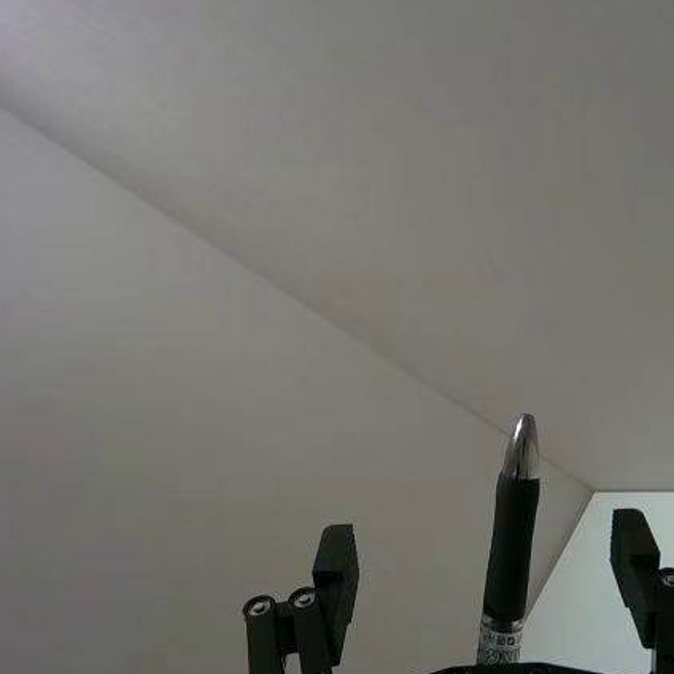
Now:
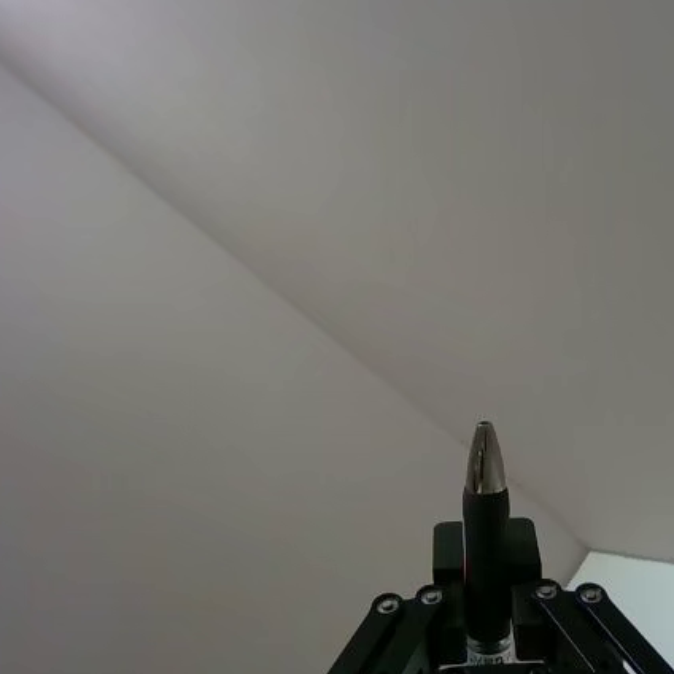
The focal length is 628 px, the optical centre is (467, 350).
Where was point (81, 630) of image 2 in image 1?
[106, 618]
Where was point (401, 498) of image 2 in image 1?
[404, 461]
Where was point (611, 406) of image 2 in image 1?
[580, 336]
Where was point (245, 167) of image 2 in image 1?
[197, 144]
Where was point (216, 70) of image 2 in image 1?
[146, 45]
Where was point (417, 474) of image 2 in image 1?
[417, 437]
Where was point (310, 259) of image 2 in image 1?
[278, 232]
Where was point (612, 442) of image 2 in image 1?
[590, 375]
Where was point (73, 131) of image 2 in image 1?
[35, 134]
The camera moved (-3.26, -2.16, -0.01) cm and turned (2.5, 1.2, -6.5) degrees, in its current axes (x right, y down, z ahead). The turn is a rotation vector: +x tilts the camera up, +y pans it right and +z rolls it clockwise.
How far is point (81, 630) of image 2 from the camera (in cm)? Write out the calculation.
Match in image 1: (106, 618)
Lens distortion: small
Without the rotation = (106, 618) rotated by (-2.5, -1.2, 6.5) degrees = (51, 610)
Parallax in x = 51 − 81 = -30 px
Pixels from centre = 51 − 467 = -416 px
Depth = (focal length × move right − pixels from centre × move ahead) / parallax = (628 × (-3.26) − (-416) × (-0.01)) / (-30) = (-2047.28 − 4.16) / (-30) = -2051.44 / (-30) = 68.4 cm
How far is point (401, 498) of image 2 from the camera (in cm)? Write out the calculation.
Match in image 1: (404, 461)
Lens distortion: small
Without the rotation = (404, 461) rotated by (-2.5, -1.2, 6.5) degrees = (376, 481)
Parallax in x = 376 − 401 = -25 px
Pixels from centre = 376 − 467 = -91 px
Depth = (focal length × move right − pixels from centre × move ahead) / parallax = (628 × (-3.26) − (-91) × (-0.01)) / (-25) = (-2047.28 − 0.91) / (-25) = -2048.19 / (-25) = 81.9 cm
